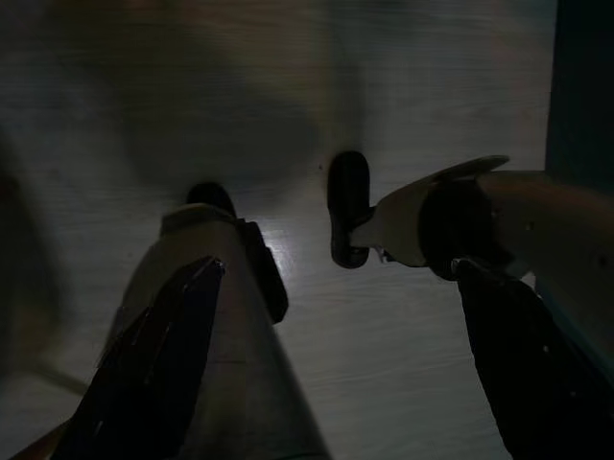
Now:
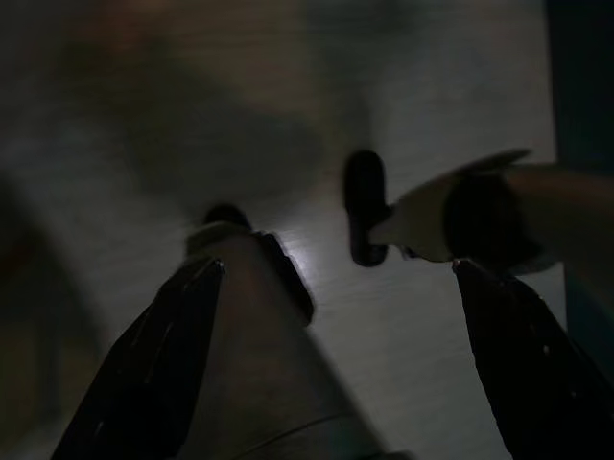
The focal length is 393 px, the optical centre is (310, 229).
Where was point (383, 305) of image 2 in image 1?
[353, 308]
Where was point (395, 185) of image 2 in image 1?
[379, 188]
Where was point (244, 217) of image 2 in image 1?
[228, 198]
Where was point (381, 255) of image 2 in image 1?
[361, 258]
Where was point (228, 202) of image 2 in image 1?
[214, 181]
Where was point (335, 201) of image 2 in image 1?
[321, 197]
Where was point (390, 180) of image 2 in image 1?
[379, 185]
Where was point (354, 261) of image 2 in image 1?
[334, 260]
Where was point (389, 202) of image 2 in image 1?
[371, 205]
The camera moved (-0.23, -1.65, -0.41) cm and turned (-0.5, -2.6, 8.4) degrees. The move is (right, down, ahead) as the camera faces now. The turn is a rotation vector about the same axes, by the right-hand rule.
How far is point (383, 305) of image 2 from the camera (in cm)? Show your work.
Match in image 1: (353, 308)
Lens distortion: small
Without the rotation = (353, 308) rotated by (0.5, 2.6, -8.4) degrees = (382, 296)
Disparity in y = 296 - 305 = -9 px, too small to triangulate
Estimated depth ≈ 68.6 cm
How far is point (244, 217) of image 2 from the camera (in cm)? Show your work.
Match in image 1: (228, 198)
Lens distortion: small
Without the rotation = (228, 198) rotated by (0.5, 2.6, -8.4) degrees = (242, 206)
Disparity in y = 206 - 217 = -11 px
Pixels from centre = 206 - 229 = -23 px
Depth = (focal length × move down - pixels from centre × move ahead) / disparity = (393 × (-1.65) - (-23) × (-0.41)) / (-11) = (-648.45 - 9.43) / (-11) = -657.88 / (-11) = 59.8 cm
